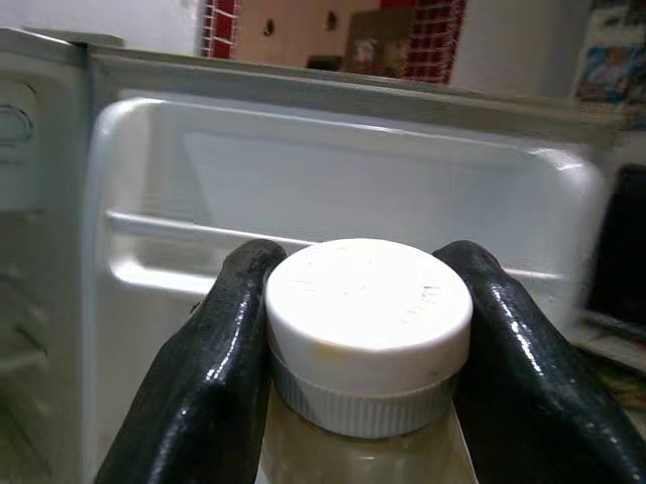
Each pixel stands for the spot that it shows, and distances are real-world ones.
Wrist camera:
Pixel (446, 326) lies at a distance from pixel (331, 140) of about 26.6cm.
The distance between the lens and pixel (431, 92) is 30.9cm.
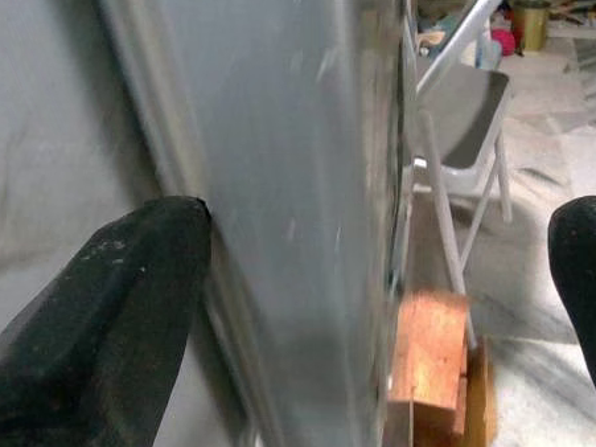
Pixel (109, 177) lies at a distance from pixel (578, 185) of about 141.8cm.
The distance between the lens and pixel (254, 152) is 8.8cm.
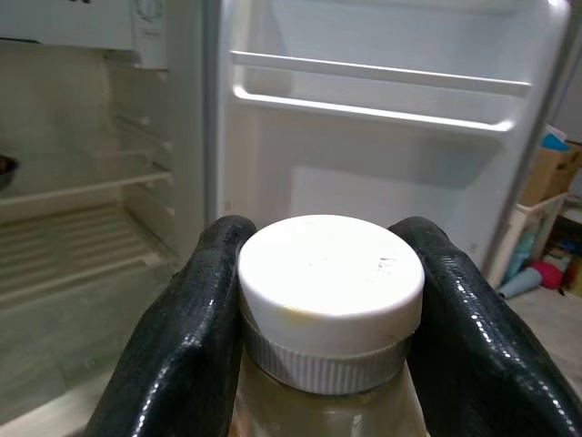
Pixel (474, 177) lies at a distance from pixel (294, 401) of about 46.2cm.
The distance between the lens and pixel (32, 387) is 61.8cm.
